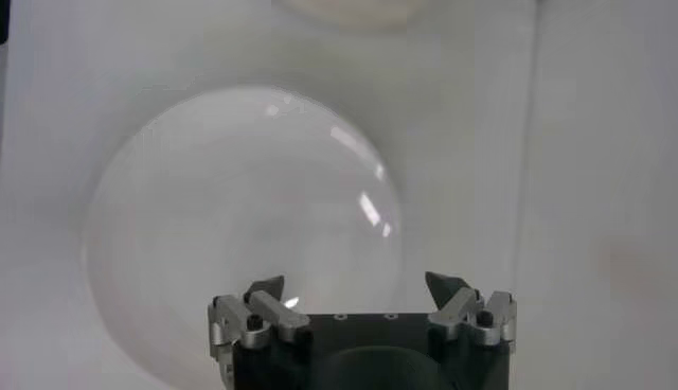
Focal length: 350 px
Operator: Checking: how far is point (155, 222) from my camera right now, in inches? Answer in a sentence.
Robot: Point (155, 222) lies at roughly 13.2 in from the camera.
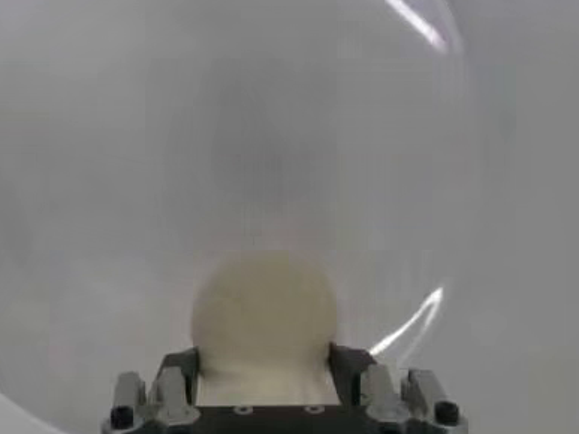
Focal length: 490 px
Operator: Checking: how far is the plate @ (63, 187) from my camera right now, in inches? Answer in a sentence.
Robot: The plate @ (63, 187) lies at roughly 9.7 in from the camera.
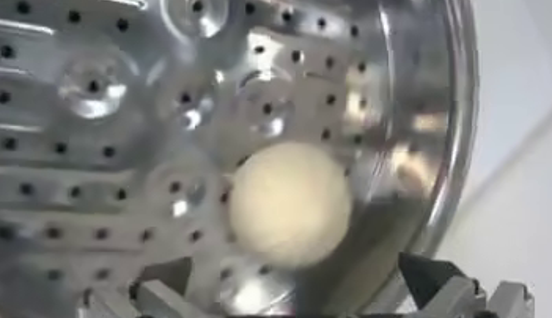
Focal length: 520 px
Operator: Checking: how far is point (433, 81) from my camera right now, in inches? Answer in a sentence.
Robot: Point (433, 81) lies at roughly 12.1 in from the camera.
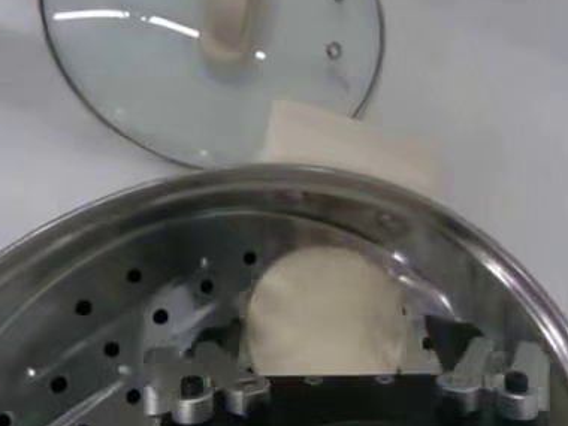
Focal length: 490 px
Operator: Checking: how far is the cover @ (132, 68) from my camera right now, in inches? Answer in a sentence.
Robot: The cover @ (132, 68) lies at roughly 15.6 in from the camera.
